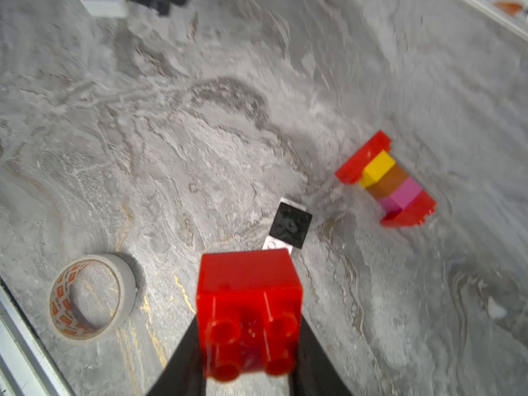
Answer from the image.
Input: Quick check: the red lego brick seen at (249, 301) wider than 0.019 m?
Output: Yes
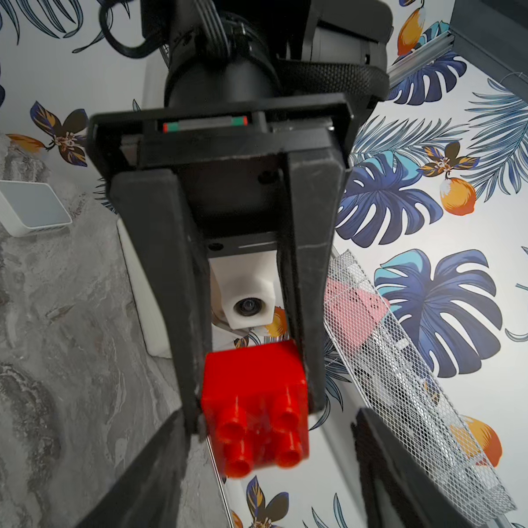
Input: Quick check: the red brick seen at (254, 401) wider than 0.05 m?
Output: No
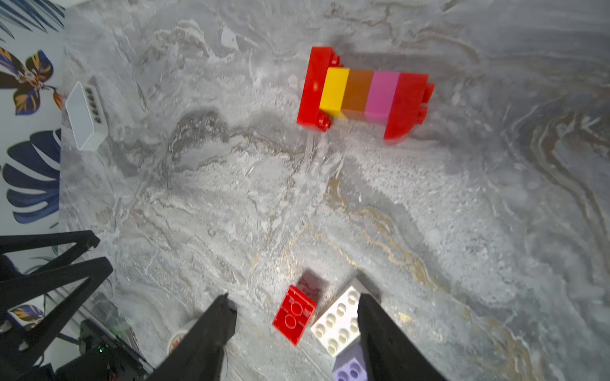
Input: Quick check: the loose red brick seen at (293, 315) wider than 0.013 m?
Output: Yes
